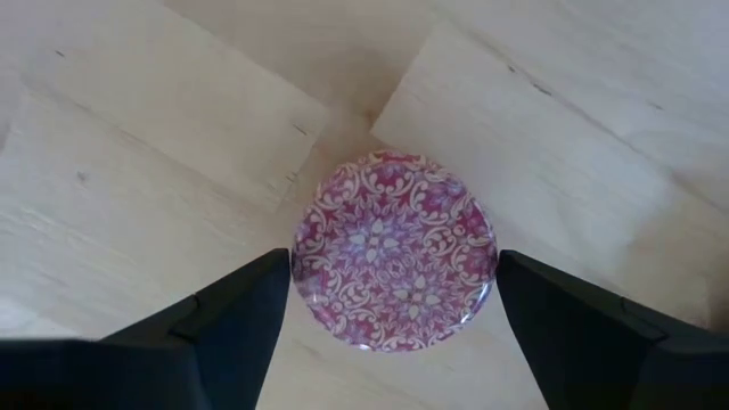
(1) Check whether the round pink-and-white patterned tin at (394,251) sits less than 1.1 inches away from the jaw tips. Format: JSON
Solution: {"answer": true}
